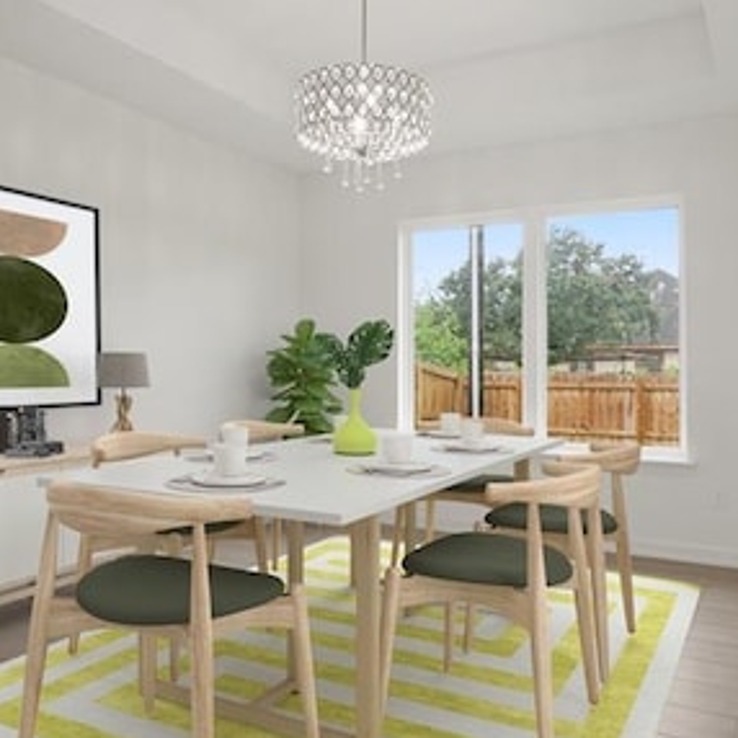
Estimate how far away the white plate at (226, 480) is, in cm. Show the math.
Opposite edges: (183, 479), (270, 481)
Real span ≈ 24.2 cm
Apparent span = √((270 - 183)² + (481 - 479)²) = 87 px
Focal length ≈ 750 px
Depth = focal length · real span / apparent span = 750 · 24.2 / 87 = 208.6 cm
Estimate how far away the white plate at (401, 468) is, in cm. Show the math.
Opposite edges: (361, 468), (432, 469)
Real span ≈ 22.2 cm
Apparent span = √((432 - 361)² + (469 - 468)²) = 71 px
Depth = focal length · real span / apparent span = 750 · 22.2 / 71 = 234.5 cm
